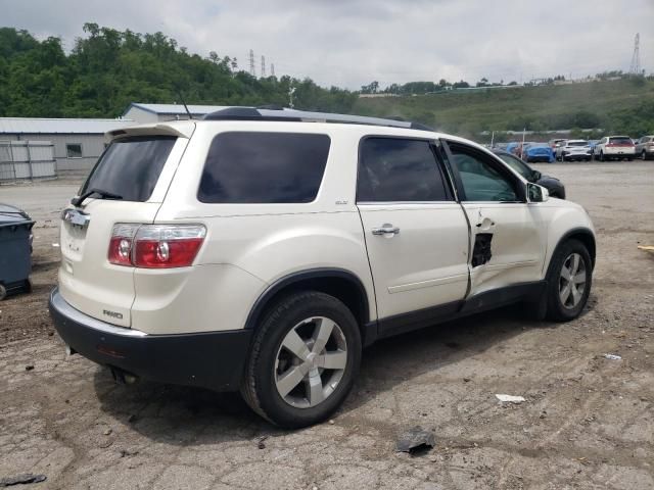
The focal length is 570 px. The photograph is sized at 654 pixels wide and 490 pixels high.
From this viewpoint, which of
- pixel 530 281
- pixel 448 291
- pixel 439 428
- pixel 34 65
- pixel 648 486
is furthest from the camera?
pixel 34 65

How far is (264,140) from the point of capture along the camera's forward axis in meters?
3.41

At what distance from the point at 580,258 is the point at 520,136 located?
60716mm

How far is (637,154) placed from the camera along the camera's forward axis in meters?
37.1

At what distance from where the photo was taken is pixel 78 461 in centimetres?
313

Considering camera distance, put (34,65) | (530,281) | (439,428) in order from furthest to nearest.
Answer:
(34,65) > (530,281) > (439,428)

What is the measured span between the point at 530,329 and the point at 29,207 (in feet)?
49.7

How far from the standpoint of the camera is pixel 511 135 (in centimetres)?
6209

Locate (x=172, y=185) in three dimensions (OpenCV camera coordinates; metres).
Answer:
(-0.83, -0.32, 3.07)

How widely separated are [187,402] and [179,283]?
1.27 meters

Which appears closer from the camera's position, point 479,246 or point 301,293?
point 301,293

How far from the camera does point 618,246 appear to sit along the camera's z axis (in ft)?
29.4

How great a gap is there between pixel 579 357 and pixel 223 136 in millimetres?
3279

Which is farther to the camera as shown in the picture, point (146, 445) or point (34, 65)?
point (34, 65)

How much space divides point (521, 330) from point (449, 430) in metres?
2.17

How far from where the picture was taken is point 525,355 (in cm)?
464

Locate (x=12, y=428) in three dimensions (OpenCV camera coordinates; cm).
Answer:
(-194, 113, 353)

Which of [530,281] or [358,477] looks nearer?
[358,477]

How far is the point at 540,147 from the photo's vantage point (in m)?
36.8

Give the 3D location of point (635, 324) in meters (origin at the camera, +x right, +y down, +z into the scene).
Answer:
(2.87, 0.74, 5.33)

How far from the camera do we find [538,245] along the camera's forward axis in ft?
16.4

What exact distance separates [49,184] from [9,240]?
2507cm

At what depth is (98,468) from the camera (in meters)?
3.06
